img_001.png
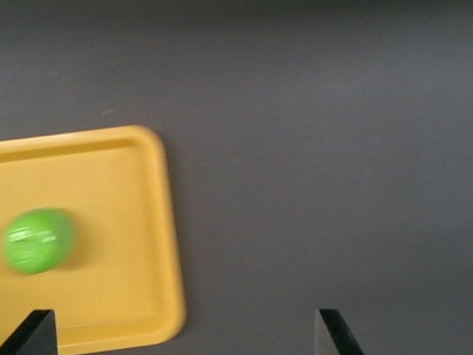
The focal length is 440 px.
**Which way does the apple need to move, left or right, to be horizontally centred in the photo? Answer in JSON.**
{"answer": "right"}

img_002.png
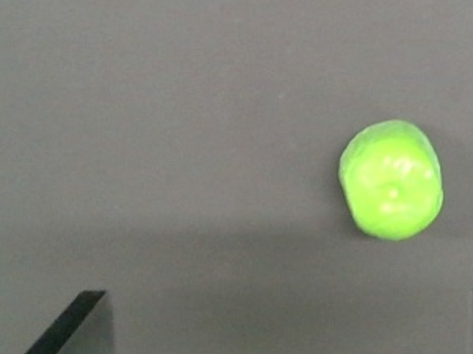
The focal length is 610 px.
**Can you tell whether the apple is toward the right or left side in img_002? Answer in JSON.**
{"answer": "right"}

